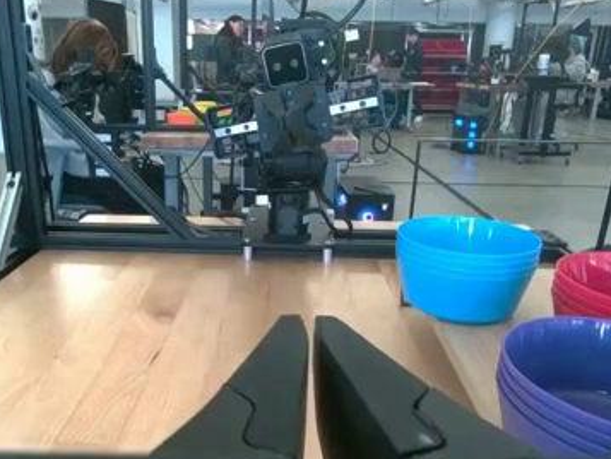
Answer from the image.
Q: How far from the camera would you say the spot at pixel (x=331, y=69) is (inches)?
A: 24.5 in.
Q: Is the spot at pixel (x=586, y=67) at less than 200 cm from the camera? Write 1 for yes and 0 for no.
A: 0
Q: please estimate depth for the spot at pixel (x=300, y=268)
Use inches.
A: 28.9 in.
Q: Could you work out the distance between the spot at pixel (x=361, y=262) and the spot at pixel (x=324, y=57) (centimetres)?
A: 27.6 cm.
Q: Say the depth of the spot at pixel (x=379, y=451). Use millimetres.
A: 69 mm.
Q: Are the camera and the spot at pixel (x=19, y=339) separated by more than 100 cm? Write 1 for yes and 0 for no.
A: 0
